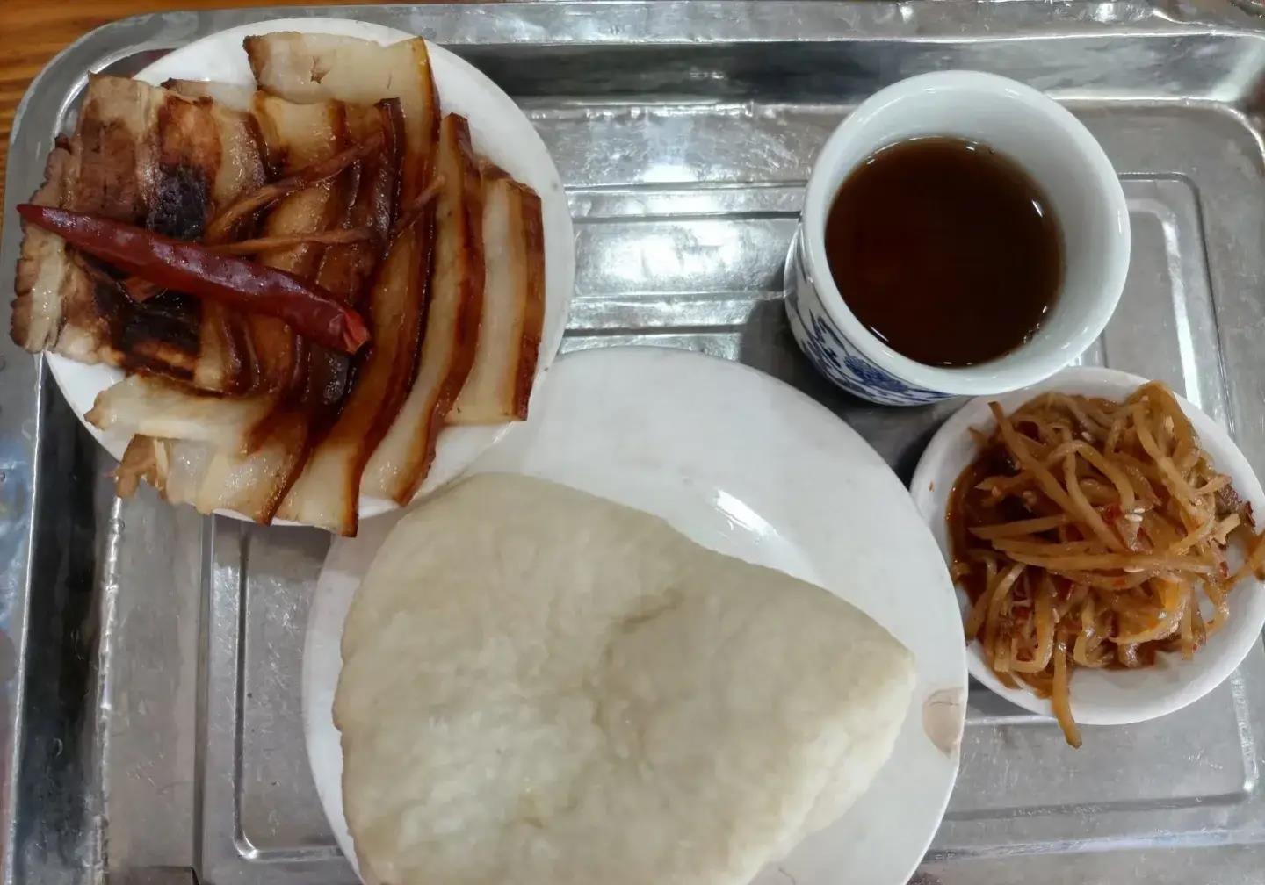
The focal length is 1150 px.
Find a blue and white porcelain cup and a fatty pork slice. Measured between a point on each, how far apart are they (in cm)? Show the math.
Blue and white porcelain cup: at (1026, 147), depth ≈ 29.4 cm
Fatty pork slice: at (275, 341), depth ≈ 28.3 cm
Difference across the image ≈ 19.6 cm
Depth difference = 29.4 - 28.3 = 1.1 cm
Distance = sqrt(difference across the image^2 + depth difference^2) = sqrt(19.6^2 + 1.1^2) = 19.6 cm
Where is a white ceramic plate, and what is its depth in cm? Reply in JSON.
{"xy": [486, 135], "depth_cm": 30.1}
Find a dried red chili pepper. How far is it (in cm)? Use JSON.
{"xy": [207, 275], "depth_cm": 27.3}
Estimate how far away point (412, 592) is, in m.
0.27
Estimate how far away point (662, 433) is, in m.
0.31
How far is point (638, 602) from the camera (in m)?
0.27
